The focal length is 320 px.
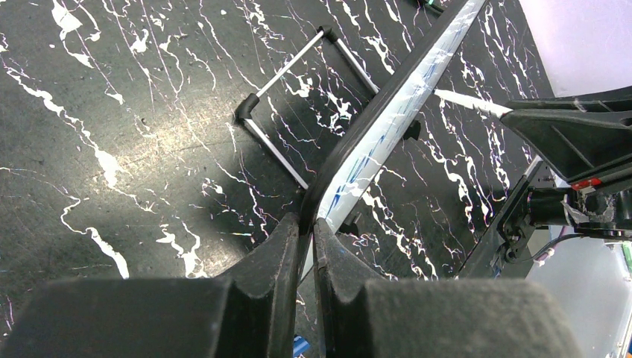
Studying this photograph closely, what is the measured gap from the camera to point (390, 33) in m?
0.407

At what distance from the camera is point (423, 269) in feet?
1.333

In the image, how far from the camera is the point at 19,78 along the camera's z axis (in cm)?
21.5

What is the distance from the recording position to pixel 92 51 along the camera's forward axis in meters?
0.237

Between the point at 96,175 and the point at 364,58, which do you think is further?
the point at 364,58

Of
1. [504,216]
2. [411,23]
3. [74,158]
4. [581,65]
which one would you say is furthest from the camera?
[581,65]

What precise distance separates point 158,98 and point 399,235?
29.5cm

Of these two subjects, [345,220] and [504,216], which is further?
[504,216]

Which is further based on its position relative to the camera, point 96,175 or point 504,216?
point 504,216

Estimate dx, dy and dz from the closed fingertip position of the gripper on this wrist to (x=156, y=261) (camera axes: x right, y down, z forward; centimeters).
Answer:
(-11.8, 4.4, 10.1)

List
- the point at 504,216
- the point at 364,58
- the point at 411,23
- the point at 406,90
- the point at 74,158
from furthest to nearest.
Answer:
1. the point at 504,216
2. the point at 411,23
3. the point at 364,58
4. the point at 74,158
5. the point at 406,90

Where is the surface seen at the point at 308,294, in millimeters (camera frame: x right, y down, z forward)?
(-2, 110, 318)

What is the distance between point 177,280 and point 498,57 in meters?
0.644

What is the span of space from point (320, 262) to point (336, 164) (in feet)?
0.121

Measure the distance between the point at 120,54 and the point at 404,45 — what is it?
0.330 m

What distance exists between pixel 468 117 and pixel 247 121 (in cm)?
35.1

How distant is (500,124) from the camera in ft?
1.734

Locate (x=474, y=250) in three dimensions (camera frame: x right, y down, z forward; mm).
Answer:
(240, 99, 467)

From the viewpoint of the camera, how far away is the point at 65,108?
0.227 metres

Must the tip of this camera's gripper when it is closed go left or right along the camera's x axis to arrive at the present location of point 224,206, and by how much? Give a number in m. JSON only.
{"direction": "left", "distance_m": 0.072}

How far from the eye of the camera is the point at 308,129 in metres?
0.332

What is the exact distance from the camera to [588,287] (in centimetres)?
66.2

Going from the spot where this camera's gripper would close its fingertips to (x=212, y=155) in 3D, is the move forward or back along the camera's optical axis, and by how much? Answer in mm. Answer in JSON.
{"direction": "forward", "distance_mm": 130}

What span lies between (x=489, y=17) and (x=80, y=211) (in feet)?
2.067

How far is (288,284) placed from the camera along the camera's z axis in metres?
0.080

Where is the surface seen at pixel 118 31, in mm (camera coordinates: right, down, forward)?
(-149, -117, 248)

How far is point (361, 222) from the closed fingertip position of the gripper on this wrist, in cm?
22.0
